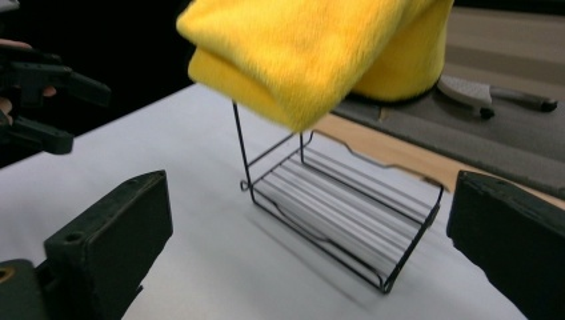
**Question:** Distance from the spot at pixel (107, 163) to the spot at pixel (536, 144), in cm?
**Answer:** 171.2

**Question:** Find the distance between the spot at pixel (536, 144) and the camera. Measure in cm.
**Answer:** 133.8

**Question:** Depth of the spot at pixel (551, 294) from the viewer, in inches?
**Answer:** 2.4

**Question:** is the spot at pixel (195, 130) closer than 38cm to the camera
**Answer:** Nope

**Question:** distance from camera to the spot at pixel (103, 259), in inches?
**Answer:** 2.4

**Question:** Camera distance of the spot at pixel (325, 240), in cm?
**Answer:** 34.3

